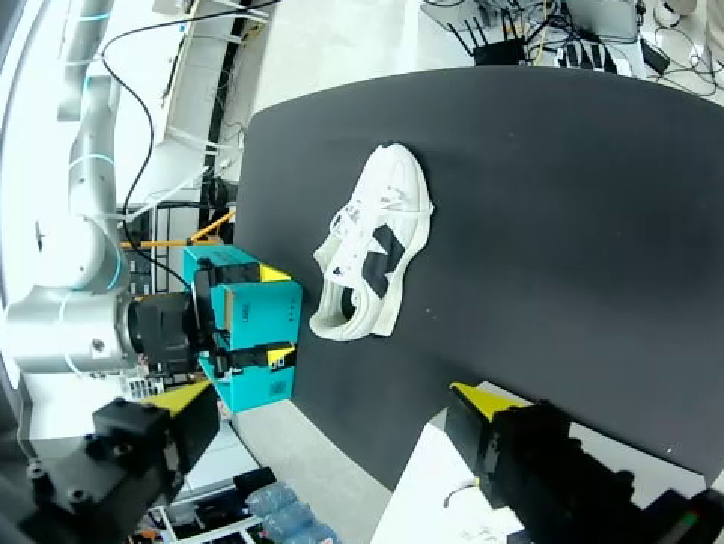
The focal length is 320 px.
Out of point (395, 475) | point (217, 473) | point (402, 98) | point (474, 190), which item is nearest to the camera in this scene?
point (474, 190)

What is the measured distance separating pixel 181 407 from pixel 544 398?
0.386 m

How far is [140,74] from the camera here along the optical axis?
6.801 ft

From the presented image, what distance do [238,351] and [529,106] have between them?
46.6 centimetres

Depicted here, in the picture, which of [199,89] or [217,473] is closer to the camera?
[217,473]

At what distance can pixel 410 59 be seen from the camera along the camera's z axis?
51.11 inches

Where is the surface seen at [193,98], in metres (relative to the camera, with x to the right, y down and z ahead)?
(-1.714, -1.846, 2.623)

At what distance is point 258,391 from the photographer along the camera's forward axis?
630 mm

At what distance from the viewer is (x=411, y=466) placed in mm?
289

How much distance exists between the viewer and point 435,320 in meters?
0.430

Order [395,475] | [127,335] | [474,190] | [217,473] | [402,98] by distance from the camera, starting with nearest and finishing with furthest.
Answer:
[127,335] < [474,190] < [402,98] < [395,475] < [217,473]

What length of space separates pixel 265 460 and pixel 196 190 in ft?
9.427

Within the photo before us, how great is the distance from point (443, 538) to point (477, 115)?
638mm

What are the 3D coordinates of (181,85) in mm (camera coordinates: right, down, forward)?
(-1804, -1964, 2468)

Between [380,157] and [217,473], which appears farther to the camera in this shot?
[217,473]

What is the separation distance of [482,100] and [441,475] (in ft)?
1.688

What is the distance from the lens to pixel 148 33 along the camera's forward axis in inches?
76.19

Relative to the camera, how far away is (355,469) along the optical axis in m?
1.700

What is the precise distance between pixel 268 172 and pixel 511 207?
0.587m

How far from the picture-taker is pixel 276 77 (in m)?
2.154

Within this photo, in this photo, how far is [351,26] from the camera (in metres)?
1.557

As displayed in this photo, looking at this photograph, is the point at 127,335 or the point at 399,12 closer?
the point at 127,335

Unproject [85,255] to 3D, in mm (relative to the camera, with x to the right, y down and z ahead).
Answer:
(-323, -22, 267)
